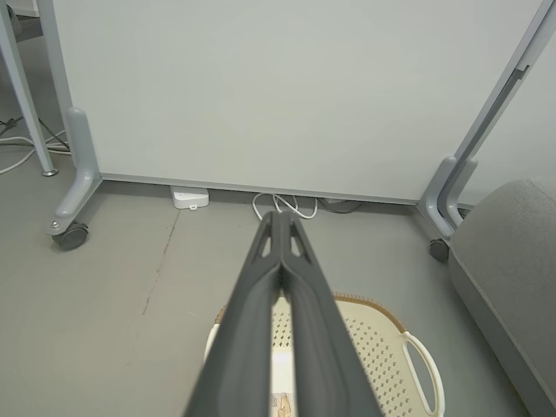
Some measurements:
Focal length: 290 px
**Question:** Give me the depth of the spot at 41,170.
**Answer:** approx. 31.4 in

**Question:** Give the 3D distance separating the spot at 300,128 and the spot at 499,266.
**Answer:** approx. 19.8 in

**Question:** Identify the one closer to the camera: the spot at 337,163 or the spot at 276,98.
**Answer:** the spot at 276,98

**Question:** Work out which of the spot at 529,85 and the spot at 499,266 is closer to the camera.
**Answer:** the spot at 499,266

**Question:** The spot at 300,128 — depth?
**Answer:** approx. 26.6 in

**Question:** Is the spot at 84,178 less than 65 in from the camera? Write 1 for yes and 0 for no.
**Answer:** 1

**Question:** Find the real distance, not the image one, between the spot at 84,178 and the spot at 337,163.
**Answer:** approx. 24.6 in

